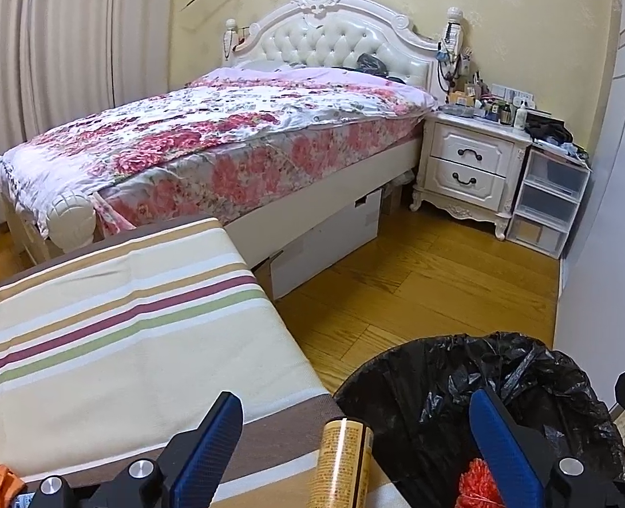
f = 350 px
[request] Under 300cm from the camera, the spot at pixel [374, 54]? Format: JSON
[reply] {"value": true}
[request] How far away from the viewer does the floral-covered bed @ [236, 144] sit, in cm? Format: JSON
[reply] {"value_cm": 77.8}
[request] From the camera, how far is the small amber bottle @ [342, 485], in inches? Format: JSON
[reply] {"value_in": 4.5}
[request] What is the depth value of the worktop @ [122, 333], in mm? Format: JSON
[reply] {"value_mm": 220}
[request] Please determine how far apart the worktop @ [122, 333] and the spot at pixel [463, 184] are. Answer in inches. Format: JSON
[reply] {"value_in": 66.4}
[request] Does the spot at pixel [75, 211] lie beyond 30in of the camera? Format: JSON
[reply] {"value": false}
